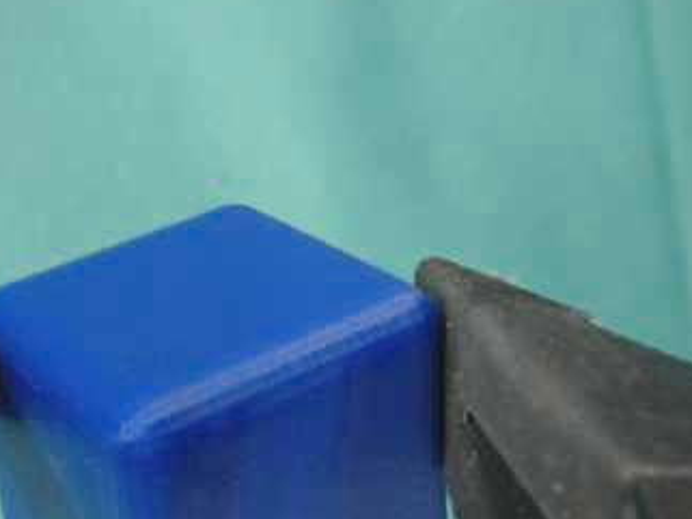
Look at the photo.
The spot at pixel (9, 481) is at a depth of sixteen centimetres.
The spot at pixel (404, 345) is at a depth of fifteen centimetres.
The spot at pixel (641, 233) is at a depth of thirty-nine centimetres.
